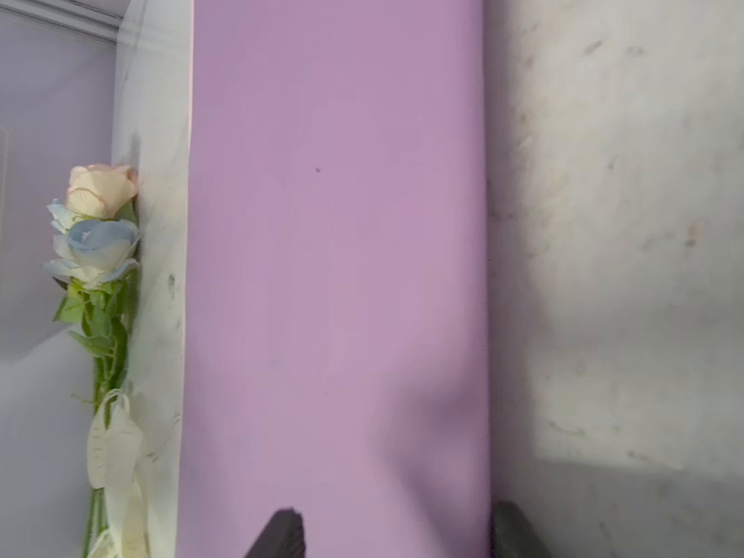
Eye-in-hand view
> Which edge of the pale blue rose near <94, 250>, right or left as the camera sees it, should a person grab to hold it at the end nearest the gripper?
right
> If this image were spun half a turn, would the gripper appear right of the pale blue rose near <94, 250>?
no
